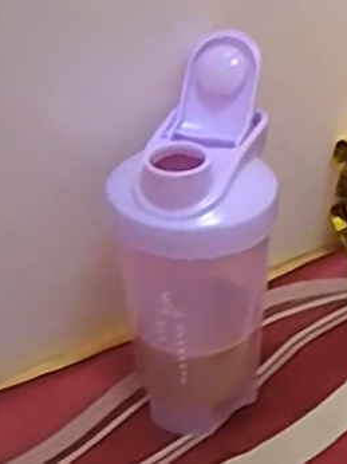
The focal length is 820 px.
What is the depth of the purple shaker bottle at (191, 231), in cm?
45.4
